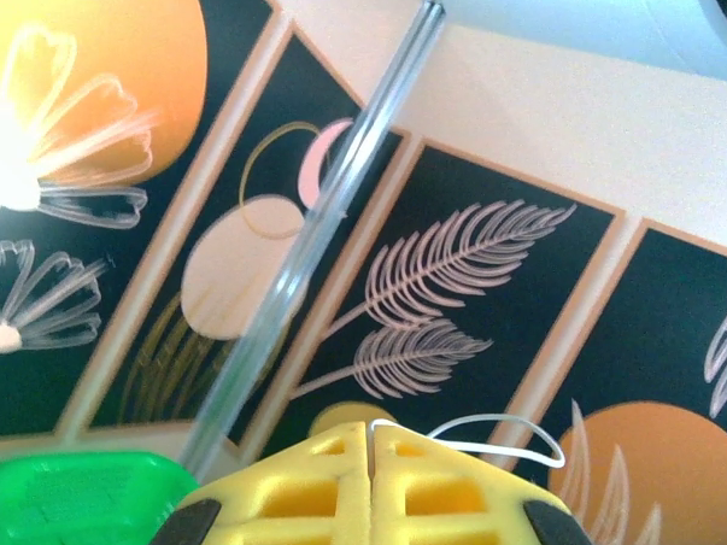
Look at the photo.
How far into the scene is the surface at <135, 159>, counting from the camera?
A. 53.1 cm
B. 113.5 cm
-> A. 53.1 cm
How far off is the surface at <334, 450> from the surface at <675, 152>?
A. 70.2 cm
B. 114.1 cm
-> A. 70.2 cm
Depth estimate for the surface at <440, 273>, please.
A. 102.6 cm
B. 73.2 cm
C. 144.0 cm
-> B. 73.2 cm
If I drew a straight line from the surface at <543, 187> to the surface at <440, 273>, how long would it be?
A. 27.7 cm
B. 19.2 cm
-> B. 19.2 cm
The surface at <484, 59> vs the surface at <675, 152>: how much deeper into the scene is the first?
A. 30.7 cm
B. 6.4 cm
C. 14.0 cm
D. 2.9 cm
-> C. 14.0 cm
Can you tell me whether the surface at <334, 450> or the surface at <543, 187> is closer to the camera?
A. the surface at <334, 450>
B. the surface at <543, 187>
-> A. the surface at <334, 450>
What distance is the surface at <344, 412> from the camera at?
A. 76.0 cm
B. 156.3 cm
-> A. 76.0 cm
